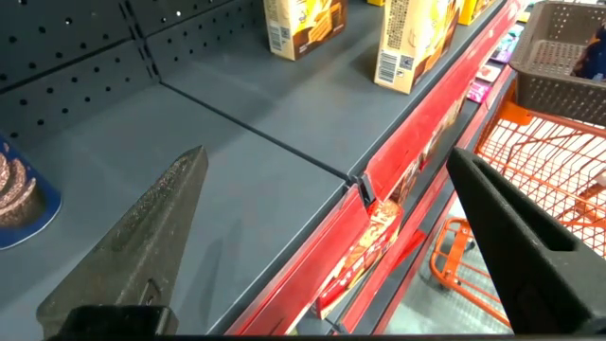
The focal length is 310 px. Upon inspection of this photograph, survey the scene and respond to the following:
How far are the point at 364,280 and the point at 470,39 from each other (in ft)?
1.457

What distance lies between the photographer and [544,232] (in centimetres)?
8.3

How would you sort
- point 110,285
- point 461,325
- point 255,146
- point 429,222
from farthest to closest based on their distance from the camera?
point 461,325
point 429,222
point 255,146
point 110,285

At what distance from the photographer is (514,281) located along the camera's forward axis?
0.279 feet

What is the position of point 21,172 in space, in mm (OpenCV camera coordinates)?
(-217, -2, 236)

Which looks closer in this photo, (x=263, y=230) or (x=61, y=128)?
(x=263, y=230)

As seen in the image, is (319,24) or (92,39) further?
(319,24)

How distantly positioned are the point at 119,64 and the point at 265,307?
1.060ft

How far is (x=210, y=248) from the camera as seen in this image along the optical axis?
235 mm

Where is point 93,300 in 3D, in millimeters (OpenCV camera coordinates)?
(-45, 27, 66)

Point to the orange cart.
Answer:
[540,162]

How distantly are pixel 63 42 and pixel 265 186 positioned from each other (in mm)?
260

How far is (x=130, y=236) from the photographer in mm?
81

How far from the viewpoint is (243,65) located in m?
0.418

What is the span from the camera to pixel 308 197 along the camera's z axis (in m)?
0.267

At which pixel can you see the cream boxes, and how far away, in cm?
(402,38), 32.6 cm

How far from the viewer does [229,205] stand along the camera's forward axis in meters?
0.263

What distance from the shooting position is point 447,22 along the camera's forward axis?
35.7 centimetres

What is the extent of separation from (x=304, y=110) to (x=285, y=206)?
130 millimetres
